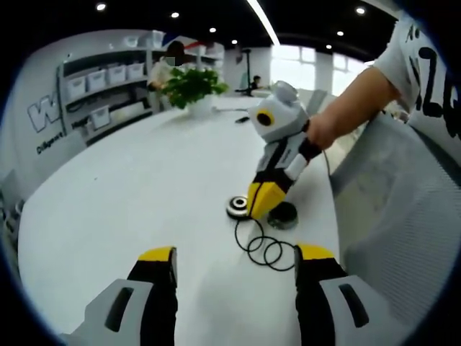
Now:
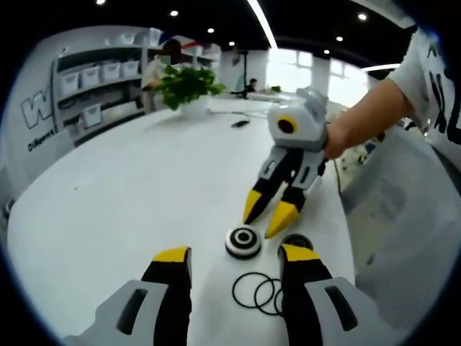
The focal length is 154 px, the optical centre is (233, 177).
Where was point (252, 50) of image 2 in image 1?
[255, 47]
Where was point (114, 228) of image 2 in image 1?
[135, 205]
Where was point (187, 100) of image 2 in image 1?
[193, 99]
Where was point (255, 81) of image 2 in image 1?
[258, 78]
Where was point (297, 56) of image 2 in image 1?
[300, 52]
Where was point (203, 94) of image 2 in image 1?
[208, 93]
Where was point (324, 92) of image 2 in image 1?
[327, 87]
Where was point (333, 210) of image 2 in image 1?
[321, 189]
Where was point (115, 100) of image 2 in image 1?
[122, 102]
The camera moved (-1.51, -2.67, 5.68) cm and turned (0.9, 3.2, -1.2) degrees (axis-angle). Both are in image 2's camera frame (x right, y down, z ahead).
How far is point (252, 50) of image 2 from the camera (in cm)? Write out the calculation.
In image 1: (255, 47)
Lens distortion: too large to triangulate
Estimated depth ≈ 345.3 cm
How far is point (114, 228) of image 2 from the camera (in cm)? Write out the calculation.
In image 1: (135, 205)
Lens distortion: too large to triangulate
Estimated depth ≈ 17.6 cm
